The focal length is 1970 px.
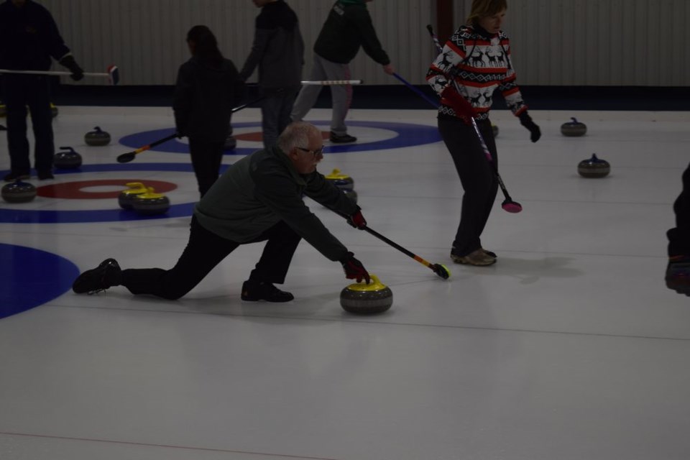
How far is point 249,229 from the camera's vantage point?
29.3 ft

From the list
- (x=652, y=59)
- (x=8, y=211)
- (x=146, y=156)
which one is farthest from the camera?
(x=652, y=59)

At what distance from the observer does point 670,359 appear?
753 cm

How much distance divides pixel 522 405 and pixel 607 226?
19.0 feet

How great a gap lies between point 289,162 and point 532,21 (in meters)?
19.7

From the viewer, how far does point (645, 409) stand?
21.5ft

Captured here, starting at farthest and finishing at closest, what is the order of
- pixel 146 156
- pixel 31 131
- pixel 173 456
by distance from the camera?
pixel 31 131
pixel 146 156
pixel 173 456

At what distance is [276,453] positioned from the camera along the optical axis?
598 centimetres

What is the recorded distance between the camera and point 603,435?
242 inches

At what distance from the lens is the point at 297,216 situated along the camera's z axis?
8.40 meters

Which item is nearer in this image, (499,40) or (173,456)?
(173,456)

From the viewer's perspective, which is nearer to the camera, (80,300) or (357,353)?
(357,353)

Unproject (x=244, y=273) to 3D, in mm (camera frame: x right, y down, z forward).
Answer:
(-530, 230, 10382)

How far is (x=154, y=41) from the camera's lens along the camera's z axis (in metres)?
30.8

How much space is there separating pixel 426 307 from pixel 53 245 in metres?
3.40

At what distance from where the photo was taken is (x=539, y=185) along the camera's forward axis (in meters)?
15.4

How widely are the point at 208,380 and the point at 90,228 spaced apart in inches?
218

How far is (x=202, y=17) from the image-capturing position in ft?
99.9

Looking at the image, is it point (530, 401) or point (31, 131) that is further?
point (31, 131)

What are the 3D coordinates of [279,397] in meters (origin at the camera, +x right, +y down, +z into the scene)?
(-0.23, 0.59, 6.89)

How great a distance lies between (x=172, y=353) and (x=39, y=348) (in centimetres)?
58

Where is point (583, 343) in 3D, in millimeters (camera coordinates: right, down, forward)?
(964, 460, 7929)

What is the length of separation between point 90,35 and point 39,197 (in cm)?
1655
